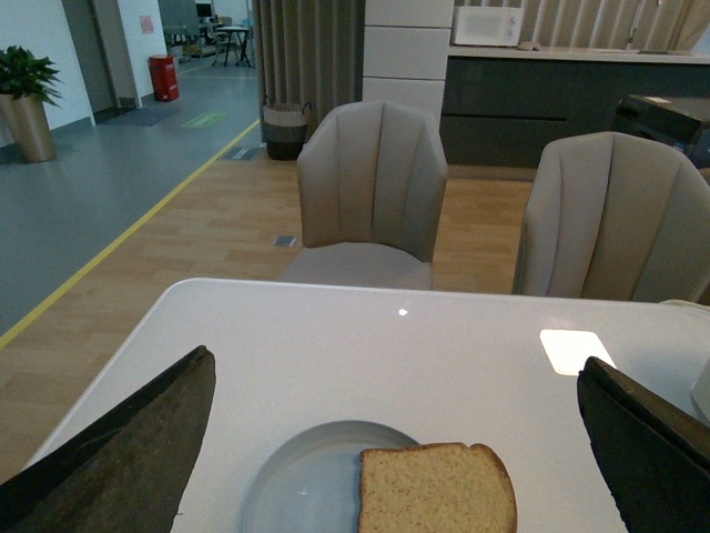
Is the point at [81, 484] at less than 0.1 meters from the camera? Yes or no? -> yes
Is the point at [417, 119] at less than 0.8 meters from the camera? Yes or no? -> no
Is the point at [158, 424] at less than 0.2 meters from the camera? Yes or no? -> yes
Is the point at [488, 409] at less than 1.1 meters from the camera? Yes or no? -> yes
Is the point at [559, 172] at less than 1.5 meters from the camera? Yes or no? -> yes
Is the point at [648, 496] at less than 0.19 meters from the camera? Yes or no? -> yes
